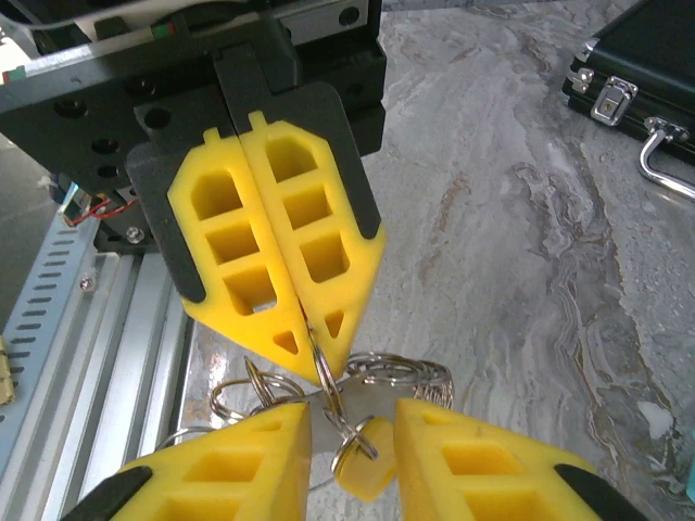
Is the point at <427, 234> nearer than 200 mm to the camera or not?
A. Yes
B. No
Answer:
B
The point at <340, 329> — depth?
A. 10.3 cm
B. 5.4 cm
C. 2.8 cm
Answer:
A
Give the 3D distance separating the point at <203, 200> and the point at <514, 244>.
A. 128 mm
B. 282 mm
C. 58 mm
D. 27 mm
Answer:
B
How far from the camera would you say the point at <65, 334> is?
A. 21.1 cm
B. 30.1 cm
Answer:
B
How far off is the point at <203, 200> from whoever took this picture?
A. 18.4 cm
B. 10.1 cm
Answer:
B
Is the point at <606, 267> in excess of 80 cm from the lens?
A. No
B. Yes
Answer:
A
